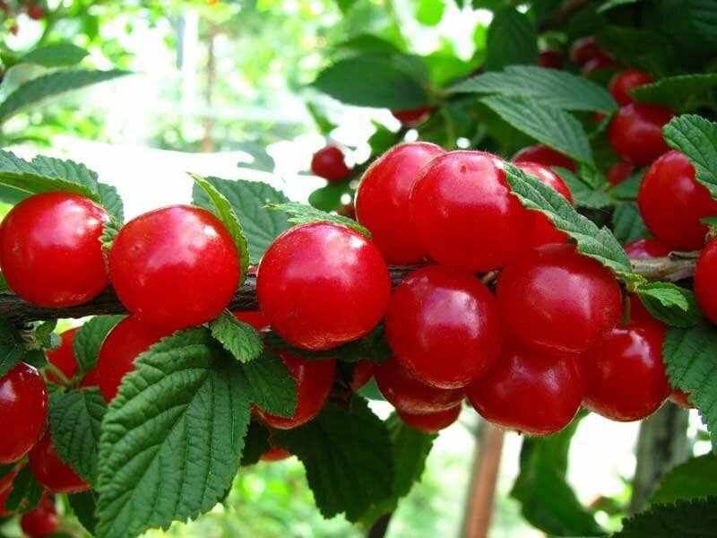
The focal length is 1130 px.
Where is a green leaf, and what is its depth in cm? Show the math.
Location: (542, 87)
Opposite edges: (449, 89), (614, 99)
Apparent size = √((614 − 449)² + (99 − 89)²) = 165 px
True size ≈ 2.7 cm
Depth = focal length × true size ÷ apparent size = 1130 × 2.7 ÷ 165 = 18.5 cm
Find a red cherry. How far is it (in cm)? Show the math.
Location: (323, 285)
Opposite edges: (256, 285), (389, 285)
Apparent size = 389 − 256 = 133 px
True size ≈ 1.4 cm
Depth = focal length × true size ÷ apparent size = 1130 × 1.4 ÷ 133 = 11.9 cm
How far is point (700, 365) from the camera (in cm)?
12.7
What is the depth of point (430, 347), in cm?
12.6
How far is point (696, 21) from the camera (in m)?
0.195
